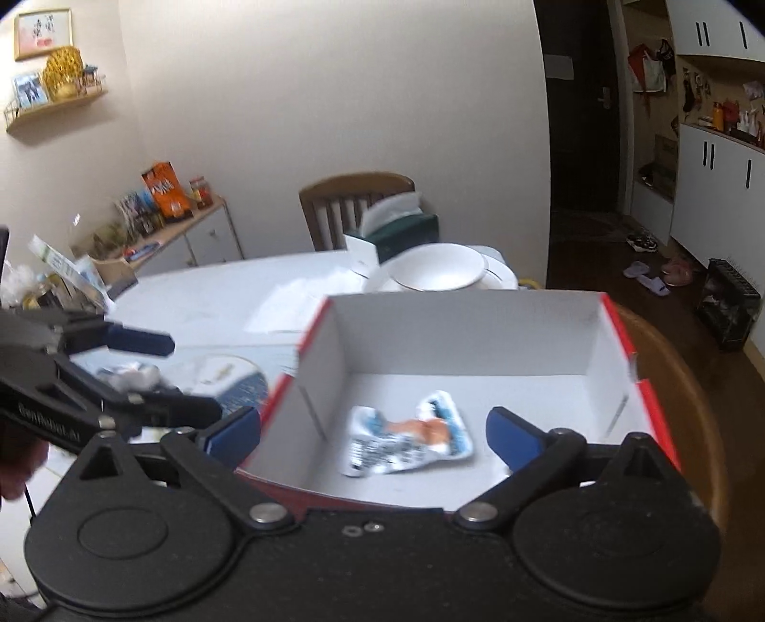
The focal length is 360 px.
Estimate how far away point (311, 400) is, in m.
0.315
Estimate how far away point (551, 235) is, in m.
2.286
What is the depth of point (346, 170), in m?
1.237
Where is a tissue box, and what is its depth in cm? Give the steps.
Location: (415, 229)
Opposite edges: (350, 254), (438, 230)
Apparent size = √((438 - 350)² + (254 - 230)²) = 91 px
True size ≈ 16.2 cm
Distance = focal length · true size / apparent size = 360 · 16.2 / 91 = 64.1 cm
